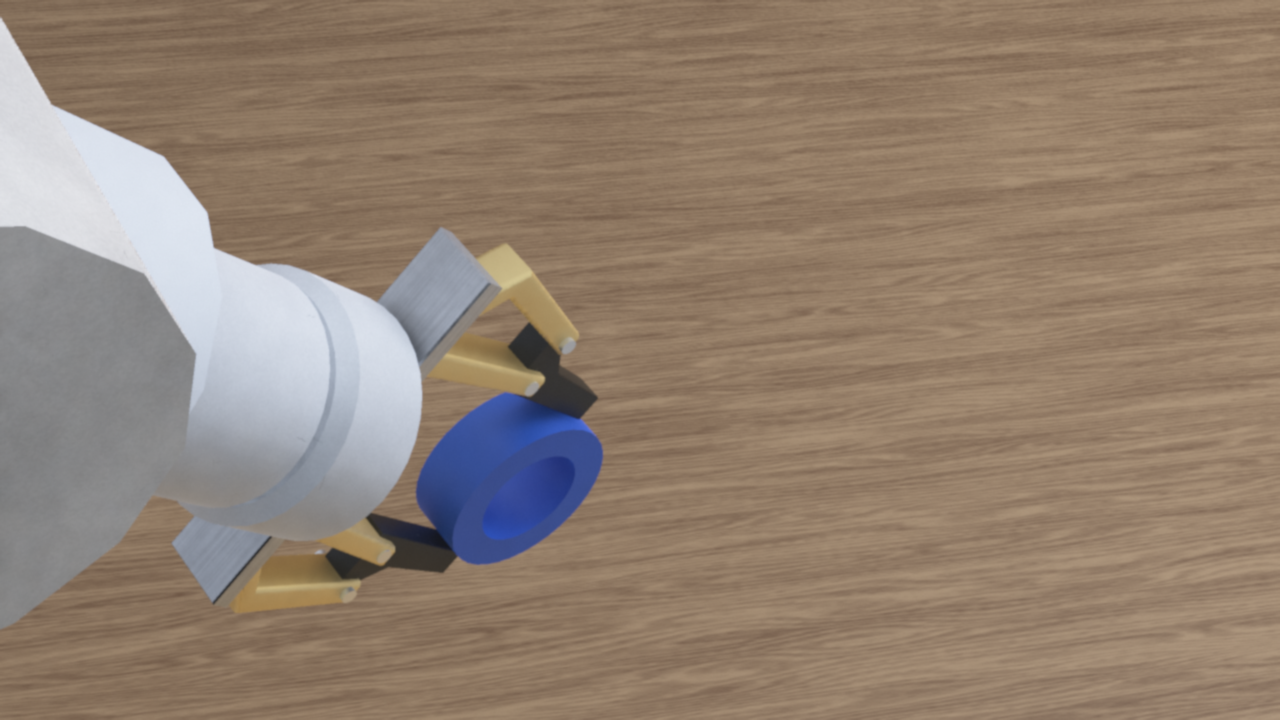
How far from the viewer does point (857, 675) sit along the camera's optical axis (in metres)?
1.642

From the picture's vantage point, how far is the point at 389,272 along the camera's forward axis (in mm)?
1895

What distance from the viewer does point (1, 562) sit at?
31.5cm

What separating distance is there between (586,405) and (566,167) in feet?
4.953

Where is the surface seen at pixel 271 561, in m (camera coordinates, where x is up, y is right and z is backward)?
(-0.053, -0.097, -0.483)

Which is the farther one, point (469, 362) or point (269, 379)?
point (469, 362)

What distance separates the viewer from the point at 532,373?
1.583 feet

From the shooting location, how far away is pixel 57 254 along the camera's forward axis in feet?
0.886

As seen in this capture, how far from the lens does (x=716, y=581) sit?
1692mm

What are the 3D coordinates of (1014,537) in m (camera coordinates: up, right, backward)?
(-0.170, 0.358, -1.747)

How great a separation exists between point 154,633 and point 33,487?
1370 mm

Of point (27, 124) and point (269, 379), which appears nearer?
point (27, 124)

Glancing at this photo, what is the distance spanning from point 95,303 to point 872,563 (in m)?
1.480

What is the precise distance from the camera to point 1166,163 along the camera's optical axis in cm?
207.8

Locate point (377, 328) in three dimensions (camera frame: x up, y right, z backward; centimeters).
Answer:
(0.7, -6.1, -42.5)

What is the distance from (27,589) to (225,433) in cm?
6.7

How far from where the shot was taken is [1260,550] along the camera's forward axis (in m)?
1.758

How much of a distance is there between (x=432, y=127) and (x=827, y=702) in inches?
31.46

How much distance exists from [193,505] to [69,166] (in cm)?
14.6

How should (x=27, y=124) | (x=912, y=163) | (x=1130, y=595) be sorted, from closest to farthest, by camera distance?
1. (x=27, y=124)
2. (x=1130, y=595)
3. (x=912, y=163)

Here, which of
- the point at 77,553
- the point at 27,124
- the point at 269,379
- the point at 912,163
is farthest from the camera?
the point at 912,163

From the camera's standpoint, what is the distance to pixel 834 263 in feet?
6.389

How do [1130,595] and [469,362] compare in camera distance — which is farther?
[1130,595]
